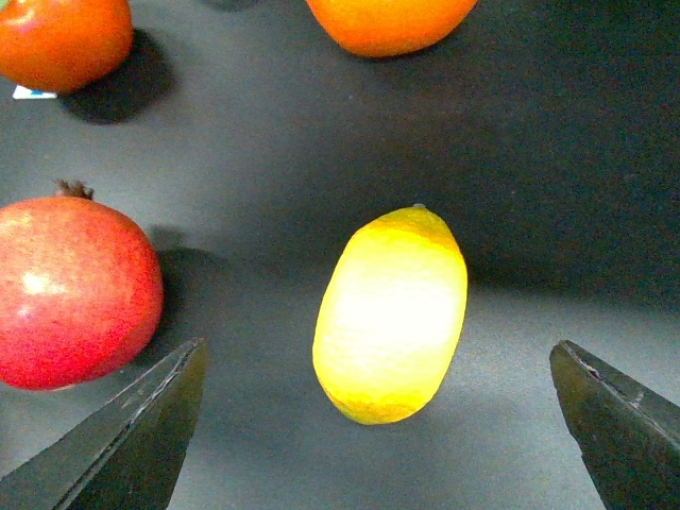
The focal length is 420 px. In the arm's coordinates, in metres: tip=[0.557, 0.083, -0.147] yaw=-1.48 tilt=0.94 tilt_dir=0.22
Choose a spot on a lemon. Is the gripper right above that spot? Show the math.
Lemon: pixel (391, 315)
Where the gripper would land: (383, 376)
Offset right in the image ≈ 0.004 m
Offset up in the image ≈ 0.018 m
Image right, in the arm's axes = (cos(yaw), sin(yaw)) = (cos(-1.48), sin(-1.48)) = (0.091, -0.996)
Image up, in the arm's axes = (-sin(yaw), cos(yaw)) = (0.996, 0.091)
Move = offset right × image right + offset up × image up = 0.004 × (0.091, -0.996) + 0.018 × (0.996, 0.091) = (0.018, -0.002) m
New position = tip + move = (0.557, 0.083) + (0.018, -0.002) = (0.575, 0.081) m
Length of the move = √(0.018² + (-0.002)²) = 0.018 m
Lined up (within 0.02 m)? 0.018 < 0.02, so yes
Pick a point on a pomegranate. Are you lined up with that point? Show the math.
Pomegranate: pixel (69, 292)
Where the gripper would land: (383, 376)
Offset right in the image ≈ -0.108 m
Offset up in the image ≈ 0.027 m
Image right, in the arm's axes = (cos(yaw), sin(yaw)) = (cos(-1.48), sin(-1.48)) = (0.091, -0.996)
Image up, in the arm's axes = (-sin(yaw), cos(yaw)) = (0.996, 0.091)
Move = offset right × image right + offset up × image up = -0.108 × (0.091, -0.996) + 0.027 × (0.996, 0.091) = (0.017, 0.110) m
New position = tip + move = (0.557, 0.083) + (0.017, 0.110) = (0.574, 0.193) m
Length of the move = √(0.017² + 0.110²) = 0.111 m
Lined up (within 0.02 m)? 0.111 ≥ 0.02, so no
